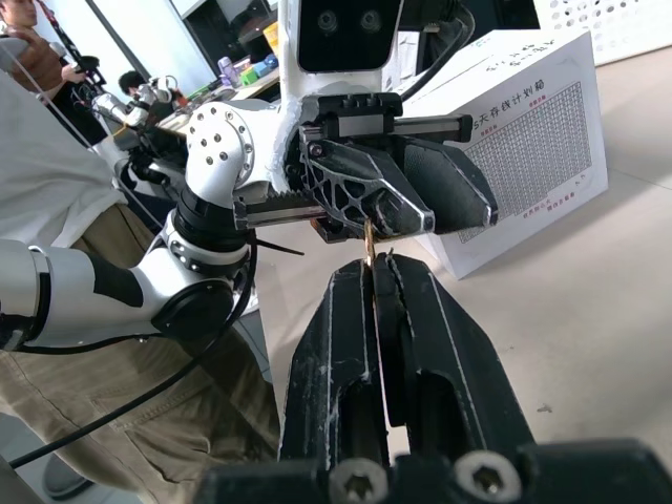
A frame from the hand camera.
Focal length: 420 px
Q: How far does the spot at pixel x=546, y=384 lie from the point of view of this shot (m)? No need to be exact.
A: roughly 0.27m
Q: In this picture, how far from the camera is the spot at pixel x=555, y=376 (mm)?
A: roughly 273mm
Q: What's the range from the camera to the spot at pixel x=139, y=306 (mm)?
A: roughly 305mm
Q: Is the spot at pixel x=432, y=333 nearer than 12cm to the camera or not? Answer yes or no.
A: yes
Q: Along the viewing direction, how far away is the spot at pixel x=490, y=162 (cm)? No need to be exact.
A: roughly 31cm
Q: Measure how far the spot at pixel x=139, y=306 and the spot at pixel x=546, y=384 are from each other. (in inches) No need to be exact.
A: roughly 11in
